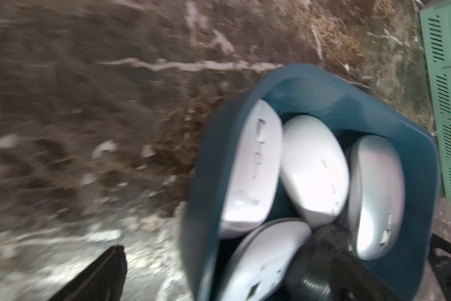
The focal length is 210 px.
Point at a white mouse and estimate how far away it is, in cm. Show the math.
Location: (314, 162)
Opposite edges: (291, 119), (335, 218)
Size in pixels = sqrt((335 - 291)^2 + (218 - 119)^2) = 108 px
Real size ≈ 9.4 cm
Depth = focal length * real size / size in pixels = 210 * 9.4 / 108 = 18.3 cm
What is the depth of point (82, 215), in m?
0.126
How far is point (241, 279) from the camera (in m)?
0.122
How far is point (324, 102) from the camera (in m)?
0.158
